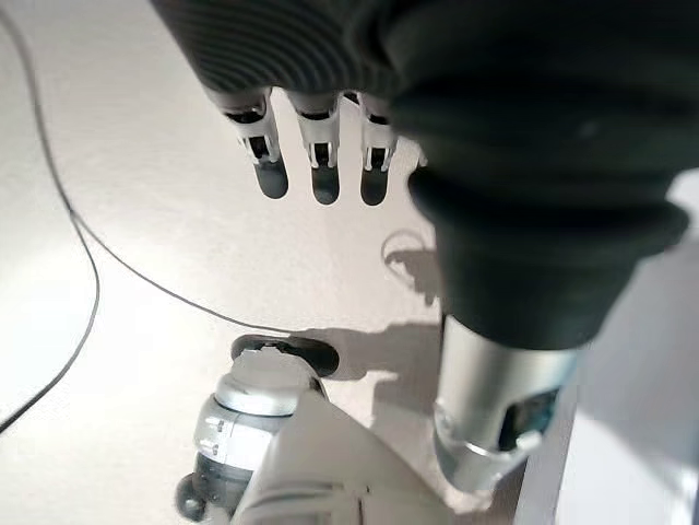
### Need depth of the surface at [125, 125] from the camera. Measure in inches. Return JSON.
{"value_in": 26.1}

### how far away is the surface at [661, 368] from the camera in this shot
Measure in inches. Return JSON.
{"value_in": 18.4}

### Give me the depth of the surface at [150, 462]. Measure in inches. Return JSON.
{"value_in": 22.2}

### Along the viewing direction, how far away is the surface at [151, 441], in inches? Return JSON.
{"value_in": 22.3}

